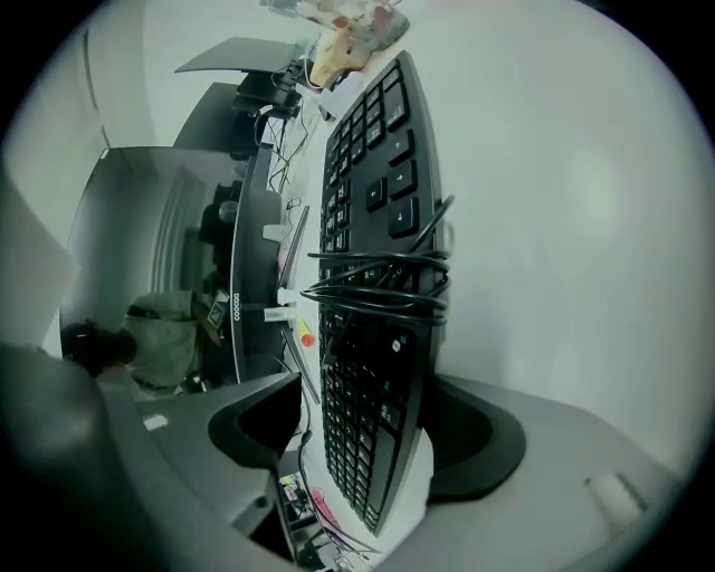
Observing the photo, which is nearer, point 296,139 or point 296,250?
point 296,250

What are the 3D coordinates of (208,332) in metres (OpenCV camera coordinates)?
(-0.230, 0.069, 0.205)

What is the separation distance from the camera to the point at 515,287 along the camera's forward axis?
0.06m

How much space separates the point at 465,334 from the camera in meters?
0.08

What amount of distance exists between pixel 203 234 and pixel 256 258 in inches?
5.19

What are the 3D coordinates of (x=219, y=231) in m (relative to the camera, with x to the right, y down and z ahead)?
(-0.234, -0.095, 0.231)

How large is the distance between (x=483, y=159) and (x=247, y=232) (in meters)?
0.41

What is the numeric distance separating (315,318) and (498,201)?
0.24 metres

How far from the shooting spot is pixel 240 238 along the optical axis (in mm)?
254

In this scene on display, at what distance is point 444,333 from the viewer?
0.09 meters

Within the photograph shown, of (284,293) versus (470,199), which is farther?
(284,293)

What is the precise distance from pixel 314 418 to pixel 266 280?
0.31 meters

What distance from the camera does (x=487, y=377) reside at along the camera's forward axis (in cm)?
7.1

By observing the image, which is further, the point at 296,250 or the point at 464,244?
the point at 296,250

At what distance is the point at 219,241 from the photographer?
230 mm

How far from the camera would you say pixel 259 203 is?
356 mm

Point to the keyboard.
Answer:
(380, 368)

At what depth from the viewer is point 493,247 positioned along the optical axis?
71mm
